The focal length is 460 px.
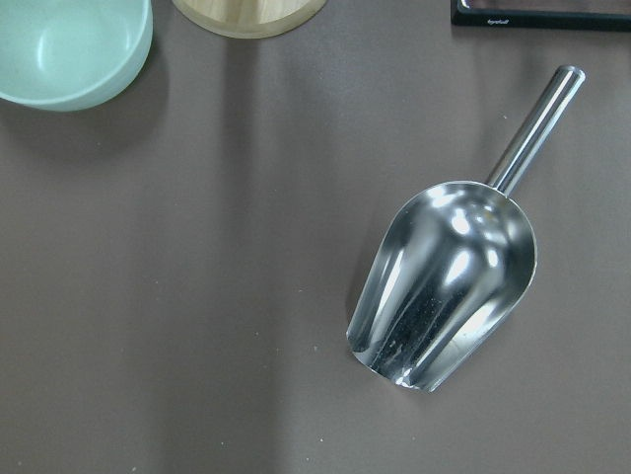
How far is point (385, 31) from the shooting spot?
1.166 feet

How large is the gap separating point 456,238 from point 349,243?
7.6 cm

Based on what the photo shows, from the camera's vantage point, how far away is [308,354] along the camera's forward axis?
32.9cm

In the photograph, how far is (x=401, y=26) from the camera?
35.6 cm

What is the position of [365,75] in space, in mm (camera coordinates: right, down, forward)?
(37, -123, 352)

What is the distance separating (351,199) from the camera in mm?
341

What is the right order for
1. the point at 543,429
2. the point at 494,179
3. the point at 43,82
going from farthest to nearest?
the point at 43,82
the point at 543,429
the point at 494,179

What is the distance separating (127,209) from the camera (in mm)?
342

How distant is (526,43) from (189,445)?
0.39 meters

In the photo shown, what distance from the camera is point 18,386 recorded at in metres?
0.33

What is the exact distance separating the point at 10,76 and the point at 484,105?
0.35 meters

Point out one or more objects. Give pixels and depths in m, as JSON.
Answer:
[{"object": "metal scoop", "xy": [443, 287], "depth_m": 0.309}]

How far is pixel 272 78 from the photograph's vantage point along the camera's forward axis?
352mm

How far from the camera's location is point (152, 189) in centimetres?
34.3

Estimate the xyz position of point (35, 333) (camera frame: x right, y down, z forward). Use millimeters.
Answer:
(-206, 71, 332)

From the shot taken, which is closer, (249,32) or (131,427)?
(131,427)

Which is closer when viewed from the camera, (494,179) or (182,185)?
(494,179)

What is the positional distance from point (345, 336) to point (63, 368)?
20.5 centimetres
